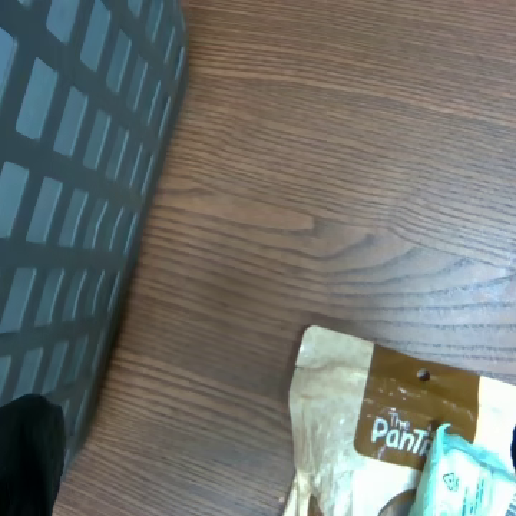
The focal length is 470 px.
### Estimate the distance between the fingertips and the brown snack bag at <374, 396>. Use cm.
About 19.0 cm from the brown snack bag at <374, 396>.

